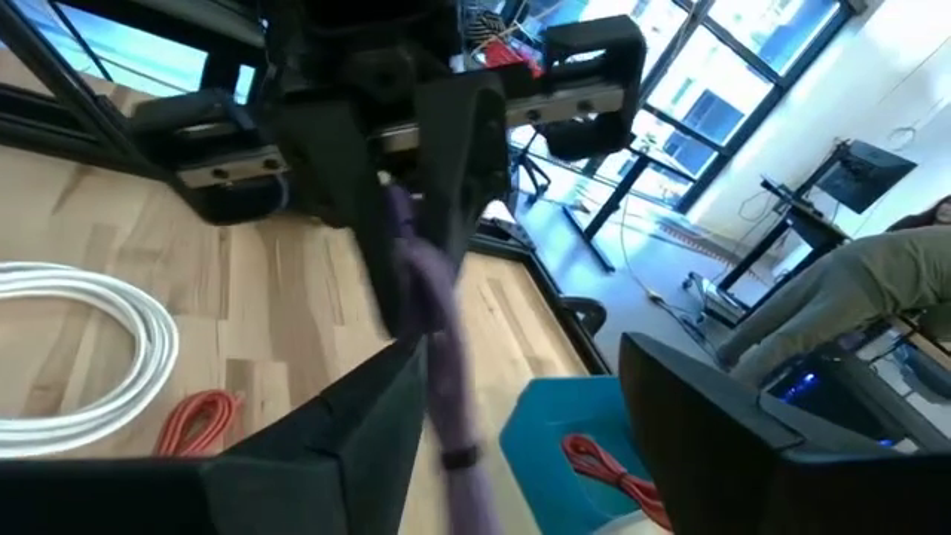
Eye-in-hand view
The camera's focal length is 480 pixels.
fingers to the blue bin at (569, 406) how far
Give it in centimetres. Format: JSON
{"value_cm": 39.3}
